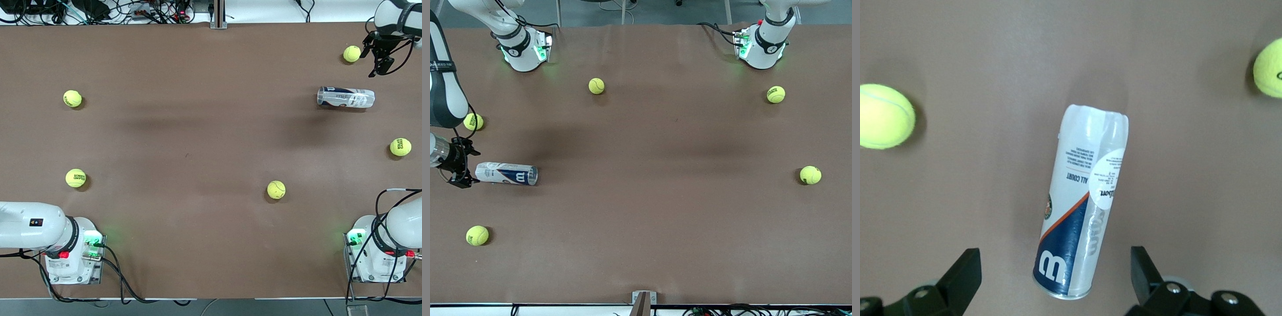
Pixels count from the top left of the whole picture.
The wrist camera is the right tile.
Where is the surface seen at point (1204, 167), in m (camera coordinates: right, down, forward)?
(0.178, 0.012, 0.340)

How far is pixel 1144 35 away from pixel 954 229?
1.126 ft

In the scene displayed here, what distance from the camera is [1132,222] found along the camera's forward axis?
1.146ft

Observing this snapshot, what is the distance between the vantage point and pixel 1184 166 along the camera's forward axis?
1.108 ft

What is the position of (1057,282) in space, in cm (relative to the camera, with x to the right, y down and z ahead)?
(-1.6, 13.6, 27.8)

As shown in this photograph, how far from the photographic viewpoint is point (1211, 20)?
30.3 cm

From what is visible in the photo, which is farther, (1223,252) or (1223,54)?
(1223,252)

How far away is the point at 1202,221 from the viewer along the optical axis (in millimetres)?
355

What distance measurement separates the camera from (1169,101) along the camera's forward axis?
0.32 m

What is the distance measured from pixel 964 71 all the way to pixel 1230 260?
1.458 feet

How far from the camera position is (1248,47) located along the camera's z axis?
1.025 feet

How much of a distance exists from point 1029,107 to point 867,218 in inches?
9.95

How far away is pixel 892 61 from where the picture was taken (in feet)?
0.95

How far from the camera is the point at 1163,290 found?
10.4 centimetres

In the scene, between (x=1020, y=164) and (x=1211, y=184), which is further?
(x=1211, y=184)

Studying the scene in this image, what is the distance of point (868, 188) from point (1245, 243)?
0.52 m

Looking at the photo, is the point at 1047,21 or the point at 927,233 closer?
the point at 1047,21
